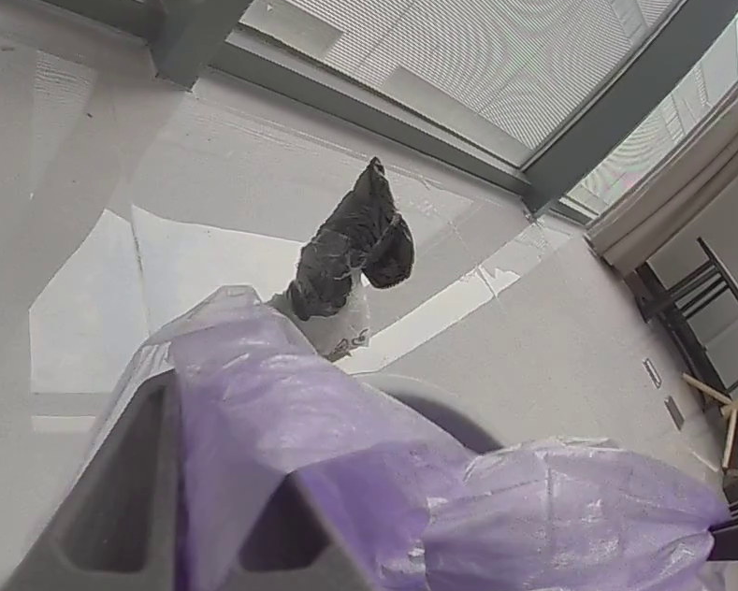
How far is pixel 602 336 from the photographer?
4.992 feet

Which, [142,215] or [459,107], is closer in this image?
[142,215]

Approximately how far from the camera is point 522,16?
104.7 cm

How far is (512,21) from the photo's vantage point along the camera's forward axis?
3.435 feet

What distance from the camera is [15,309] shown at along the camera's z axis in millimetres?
308

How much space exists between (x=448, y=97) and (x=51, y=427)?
112.6 centimetres

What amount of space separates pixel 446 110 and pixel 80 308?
1.07 m

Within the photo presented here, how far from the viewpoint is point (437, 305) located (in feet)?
2.69

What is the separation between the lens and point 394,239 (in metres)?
0.48

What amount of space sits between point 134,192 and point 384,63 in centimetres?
69.6

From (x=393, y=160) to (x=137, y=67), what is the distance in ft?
2.02

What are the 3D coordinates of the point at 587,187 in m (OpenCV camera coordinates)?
(0.943, -0.397, 2.093)

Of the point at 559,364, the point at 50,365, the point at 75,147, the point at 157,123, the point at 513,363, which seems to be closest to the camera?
the point at 50,365

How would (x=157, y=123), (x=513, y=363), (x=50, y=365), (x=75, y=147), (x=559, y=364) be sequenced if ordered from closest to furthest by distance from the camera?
(x=50, y=365) → (x=75, y=147) → (x=157, y=123) → (x=513, y=363) → (x=559, y=364)

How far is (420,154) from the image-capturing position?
121.4cm

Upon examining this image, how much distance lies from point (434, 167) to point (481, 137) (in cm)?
26.8

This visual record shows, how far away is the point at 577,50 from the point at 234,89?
1037mm

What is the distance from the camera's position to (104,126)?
0.47 metres

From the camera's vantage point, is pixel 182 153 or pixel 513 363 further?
pixel 513 363

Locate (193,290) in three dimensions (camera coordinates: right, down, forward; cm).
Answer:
(-16.7, 0.0, 46.0)

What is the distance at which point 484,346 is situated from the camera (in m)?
0.87

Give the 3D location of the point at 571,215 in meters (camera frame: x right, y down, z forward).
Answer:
(0.900, -0.301, 2.199)

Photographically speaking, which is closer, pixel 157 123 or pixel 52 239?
pixel 52 239
